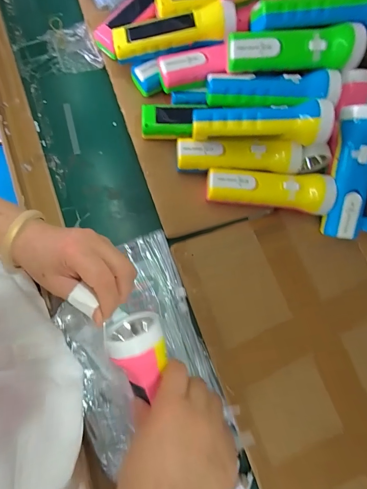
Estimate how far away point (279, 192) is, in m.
0.387
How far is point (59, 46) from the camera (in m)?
0.474
